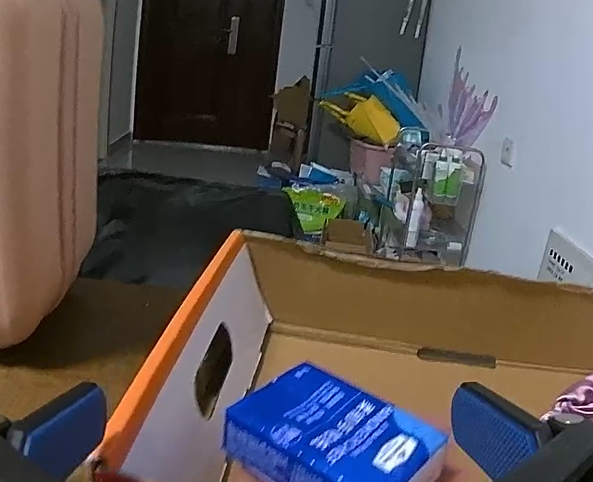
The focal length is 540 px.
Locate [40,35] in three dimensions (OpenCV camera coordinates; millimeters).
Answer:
(-129, -105, 240)

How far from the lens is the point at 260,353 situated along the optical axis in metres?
0.339

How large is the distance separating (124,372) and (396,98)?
84.49 inches

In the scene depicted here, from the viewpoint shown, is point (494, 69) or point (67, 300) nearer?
point (67, 300)

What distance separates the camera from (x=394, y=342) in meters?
0.365

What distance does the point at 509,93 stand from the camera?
1.678 metres

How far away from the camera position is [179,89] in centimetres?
440.5

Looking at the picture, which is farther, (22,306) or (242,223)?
(242,223)

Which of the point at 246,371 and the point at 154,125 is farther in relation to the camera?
the point at 154,125

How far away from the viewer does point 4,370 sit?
281mm

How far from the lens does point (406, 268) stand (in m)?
0.346

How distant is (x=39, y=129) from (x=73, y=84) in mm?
50

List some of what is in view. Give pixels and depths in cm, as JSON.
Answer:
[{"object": "blue tissue pack", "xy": [330, 440], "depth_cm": 18.8}, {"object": "cardboard box", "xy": [457, 306], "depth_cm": 35.2}]

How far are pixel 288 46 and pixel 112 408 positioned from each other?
4.396m

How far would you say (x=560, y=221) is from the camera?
1.308 metres

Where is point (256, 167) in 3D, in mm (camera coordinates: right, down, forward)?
(-304, -572, 4171)

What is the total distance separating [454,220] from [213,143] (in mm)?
3089

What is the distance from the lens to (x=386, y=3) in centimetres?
260.2
